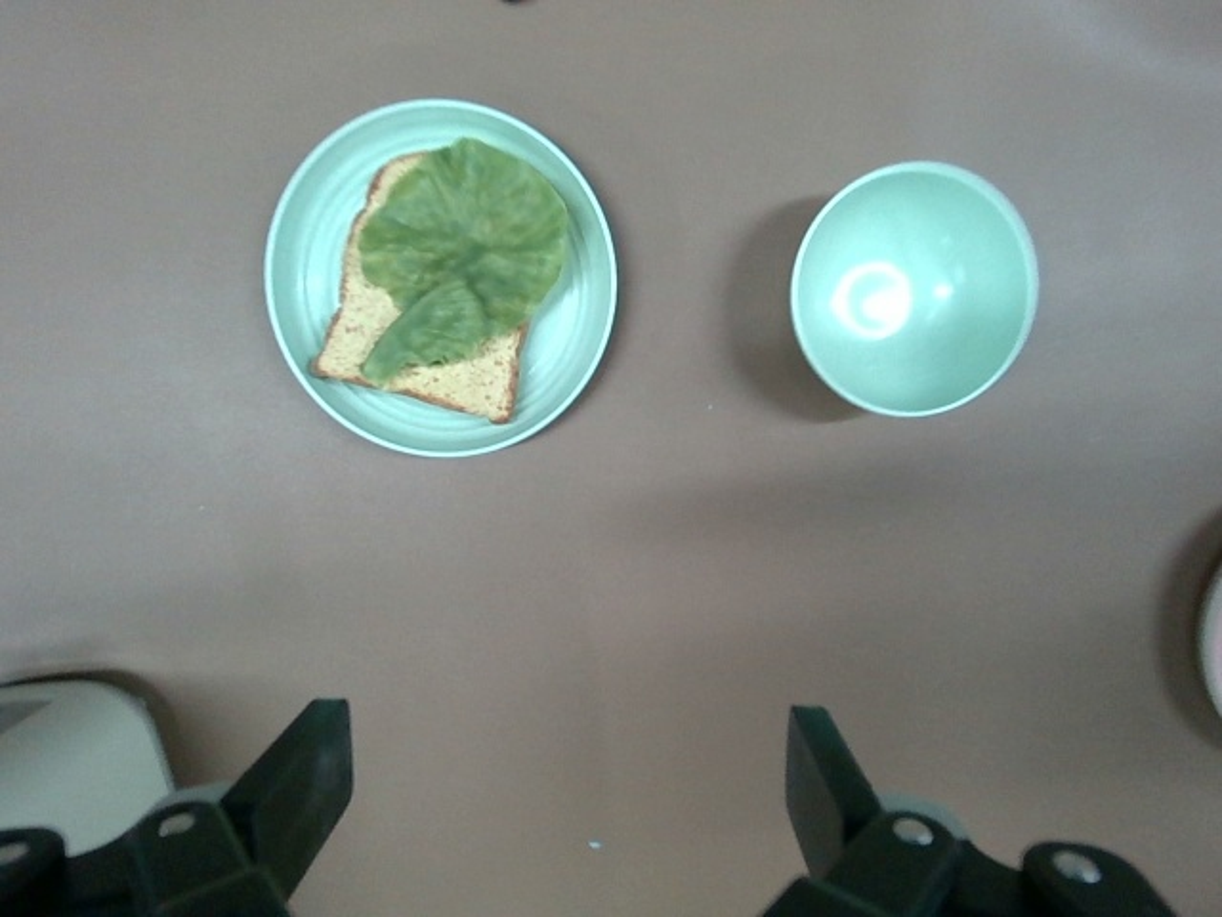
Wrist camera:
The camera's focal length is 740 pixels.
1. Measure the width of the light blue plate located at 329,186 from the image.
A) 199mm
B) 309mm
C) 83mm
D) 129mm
A
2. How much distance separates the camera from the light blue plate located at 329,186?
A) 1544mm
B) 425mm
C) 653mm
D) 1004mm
B
